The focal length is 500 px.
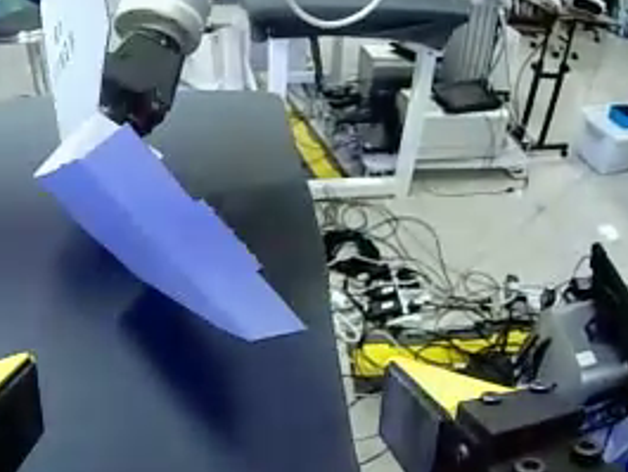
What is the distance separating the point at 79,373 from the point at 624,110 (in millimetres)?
2683

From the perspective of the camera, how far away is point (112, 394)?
37.5cm

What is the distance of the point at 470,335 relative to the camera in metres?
1.399

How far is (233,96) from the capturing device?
80.6 cm

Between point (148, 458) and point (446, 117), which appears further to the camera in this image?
point (446, 117)

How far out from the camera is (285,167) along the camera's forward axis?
0.651 meters

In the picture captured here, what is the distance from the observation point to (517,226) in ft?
6.169

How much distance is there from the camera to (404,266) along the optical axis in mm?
1641

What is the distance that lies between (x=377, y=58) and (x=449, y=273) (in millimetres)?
1103

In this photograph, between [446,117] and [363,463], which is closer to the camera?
[363,463]

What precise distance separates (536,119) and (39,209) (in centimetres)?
253.2

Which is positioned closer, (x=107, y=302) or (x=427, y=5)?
(x=107, y=302)

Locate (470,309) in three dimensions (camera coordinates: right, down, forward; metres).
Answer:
(0.495, 0.234, 1.514)

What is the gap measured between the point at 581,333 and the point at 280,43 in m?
1.135

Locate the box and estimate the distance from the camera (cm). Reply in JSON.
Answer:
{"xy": [150, 224], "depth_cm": 22.8}

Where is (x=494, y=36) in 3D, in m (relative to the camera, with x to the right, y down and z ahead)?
(0.787, -0.796, 1.891)

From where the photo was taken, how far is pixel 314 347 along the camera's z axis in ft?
1.445

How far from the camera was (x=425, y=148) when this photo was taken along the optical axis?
1.926 meters
